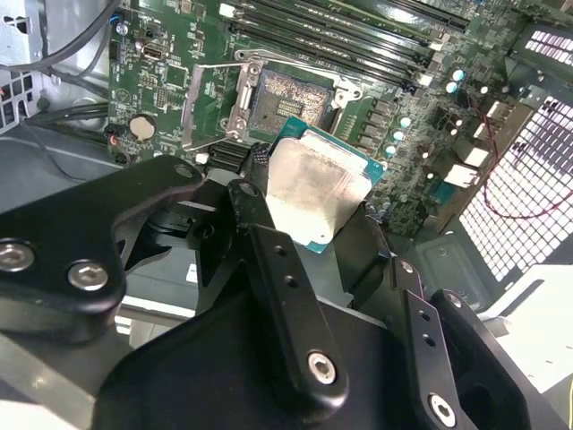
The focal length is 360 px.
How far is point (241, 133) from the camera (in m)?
0.30
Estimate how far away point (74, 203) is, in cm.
7.4
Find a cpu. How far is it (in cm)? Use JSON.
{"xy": [314, 192], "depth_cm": 14.4}
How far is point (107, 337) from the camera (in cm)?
6.2
